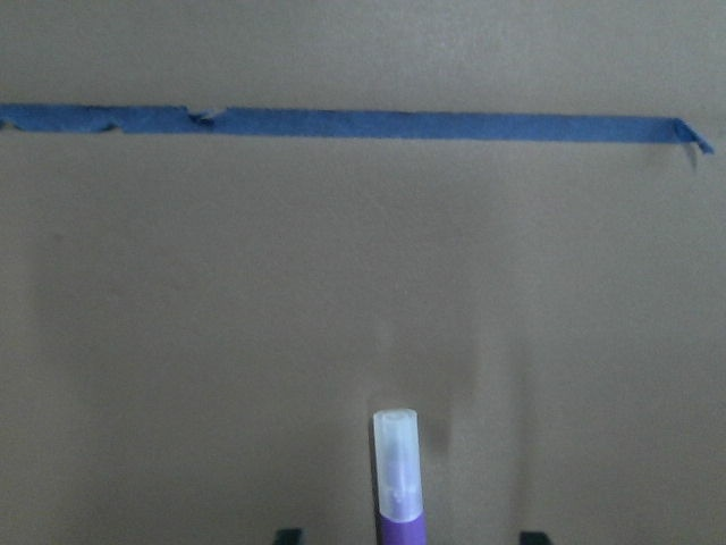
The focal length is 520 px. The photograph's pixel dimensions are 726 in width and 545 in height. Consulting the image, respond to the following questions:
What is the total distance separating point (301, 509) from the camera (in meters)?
0.195

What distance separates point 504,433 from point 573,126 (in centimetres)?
11.8

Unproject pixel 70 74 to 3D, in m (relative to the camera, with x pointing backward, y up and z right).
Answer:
(-0.187, 0.070, -0.105)

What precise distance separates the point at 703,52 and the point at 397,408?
0.178 metres

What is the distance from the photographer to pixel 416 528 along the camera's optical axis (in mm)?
185

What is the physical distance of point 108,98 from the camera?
18.8 cm

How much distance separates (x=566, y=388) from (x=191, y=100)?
0.576 feet

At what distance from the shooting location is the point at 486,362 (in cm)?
19.7

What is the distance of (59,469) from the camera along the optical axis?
0.190 meters

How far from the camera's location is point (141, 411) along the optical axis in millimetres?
191

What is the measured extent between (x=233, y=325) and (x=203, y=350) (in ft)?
0.046

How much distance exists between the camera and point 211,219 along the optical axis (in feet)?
0.627

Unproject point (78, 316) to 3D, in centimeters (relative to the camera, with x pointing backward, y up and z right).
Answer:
(-19.0, -1.6, -10.3)

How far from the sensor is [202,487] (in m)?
0.193

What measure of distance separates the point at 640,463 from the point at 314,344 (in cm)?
13.3

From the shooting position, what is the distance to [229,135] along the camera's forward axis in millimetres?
191

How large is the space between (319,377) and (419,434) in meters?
0.043

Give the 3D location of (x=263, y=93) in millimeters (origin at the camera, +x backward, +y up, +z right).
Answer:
(-191, 64, -37)
